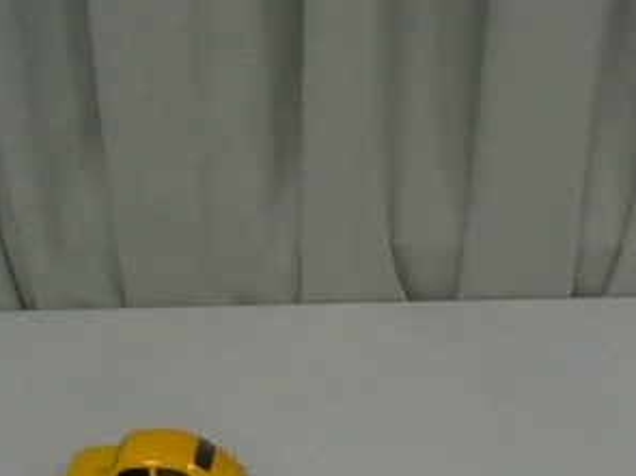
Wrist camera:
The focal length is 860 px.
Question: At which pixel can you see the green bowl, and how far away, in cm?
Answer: Not in view

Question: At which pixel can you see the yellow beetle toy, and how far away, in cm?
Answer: (156, 474), 44.9cm

